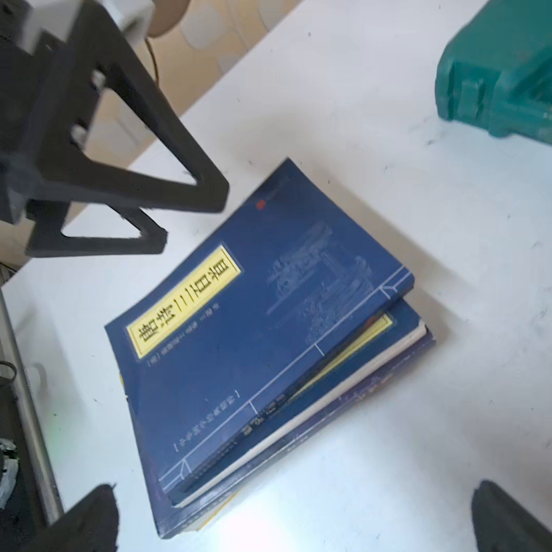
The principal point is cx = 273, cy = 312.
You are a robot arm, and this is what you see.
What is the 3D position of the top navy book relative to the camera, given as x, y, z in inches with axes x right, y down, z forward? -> (0.0, -0.6, 9.1)
